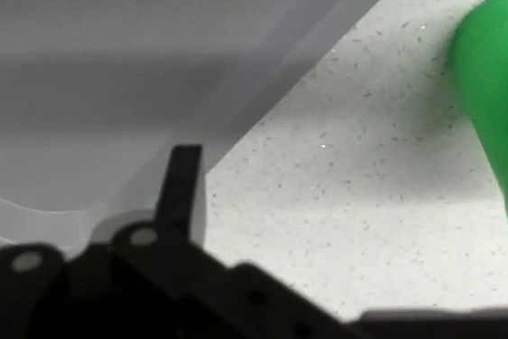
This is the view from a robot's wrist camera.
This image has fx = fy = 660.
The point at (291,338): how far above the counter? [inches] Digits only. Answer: 7.8
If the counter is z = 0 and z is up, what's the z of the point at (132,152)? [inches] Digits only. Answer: 0.0
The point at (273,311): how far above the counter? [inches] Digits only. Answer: 7.6
